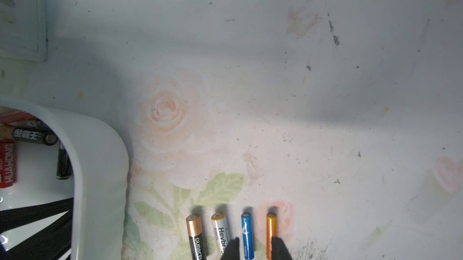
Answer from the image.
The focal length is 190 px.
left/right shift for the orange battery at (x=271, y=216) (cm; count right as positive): +2.1
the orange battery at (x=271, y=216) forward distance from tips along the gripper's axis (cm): 7.1
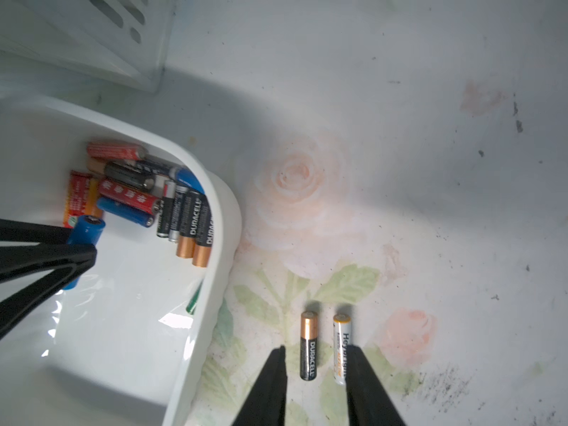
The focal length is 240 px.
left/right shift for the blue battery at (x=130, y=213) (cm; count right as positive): -14.3
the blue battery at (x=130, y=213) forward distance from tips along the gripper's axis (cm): 10.7
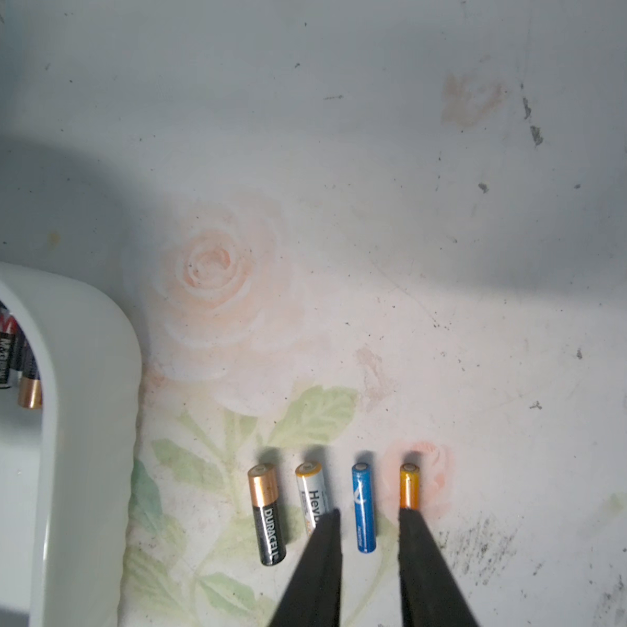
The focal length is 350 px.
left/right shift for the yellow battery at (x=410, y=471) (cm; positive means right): +2.6
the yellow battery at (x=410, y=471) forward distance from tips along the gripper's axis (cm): 7.0
